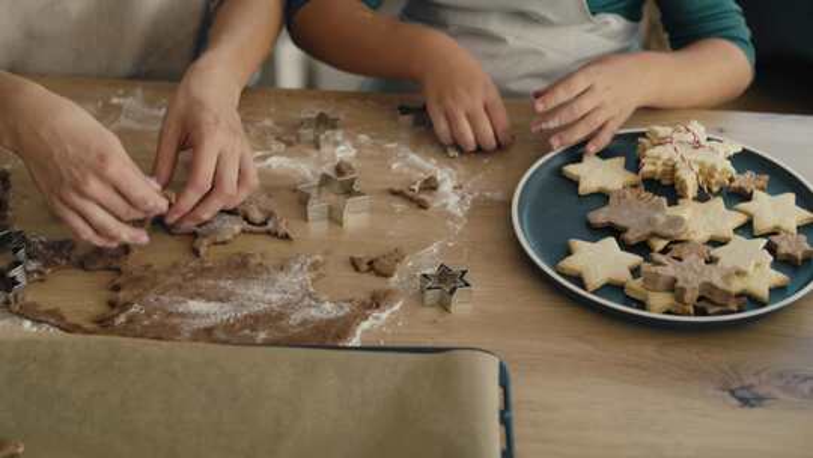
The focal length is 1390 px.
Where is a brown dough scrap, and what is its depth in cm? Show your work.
Pixel: (226, 305)
Edges: (12, 311), (395, 302)
Size in pixels = sqrt((395 - 12)**2 + (311 - 302)**2) = 383 px
Physical size ~ 31.0 cm
Distance = focal length * physical size / size in pixels = 1390 * 31.0 / 383 = 112.5 cm
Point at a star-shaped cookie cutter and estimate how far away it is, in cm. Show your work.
Pixel: (334, 199)
Edges: (300, 196), (369, 201)
Size in pixels = sqrt((369 - 300)**2 + (201 - 196)**2) = 69 px
Physical size ~ 6.1 cm
Distance = focal length * physical size / size in pixels = 1390 * 6.1 / 69 = 122.9 cm
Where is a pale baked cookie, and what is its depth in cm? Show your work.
Pixel: (687, 158)
Edges: (639, 146), (735, 170)
Size in pixels = sqrt((735 - 639)**2 + (170 - 146)**2) = 99 px
Physical size ~ 8.9 cm
Distance = focal length * physical size / size in pixels = 1390 * 8.9 / 99 = 125.0 cm
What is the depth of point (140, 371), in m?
1.002
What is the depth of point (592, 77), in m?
1.324
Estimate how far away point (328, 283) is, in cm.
115.0
